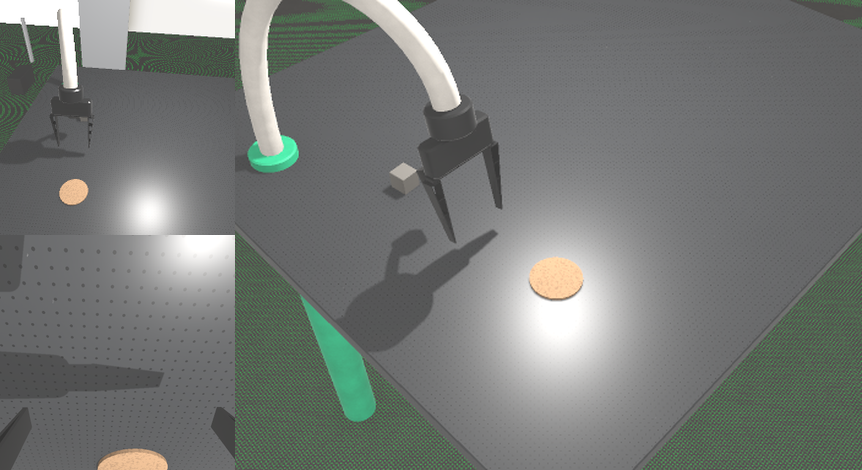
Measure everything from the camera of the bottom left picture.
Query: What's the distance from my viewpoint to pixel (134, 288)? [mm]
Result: 94
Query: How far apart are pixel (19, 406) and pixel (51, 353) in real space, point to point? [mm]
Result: 70
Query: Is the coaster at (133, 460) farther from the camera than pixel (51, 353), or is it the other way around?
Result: coaster at (133, 460)
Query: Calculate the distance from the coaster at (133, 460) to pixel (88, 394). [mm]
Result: 117
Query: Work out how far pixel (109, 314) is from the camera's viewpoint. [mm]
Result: 101
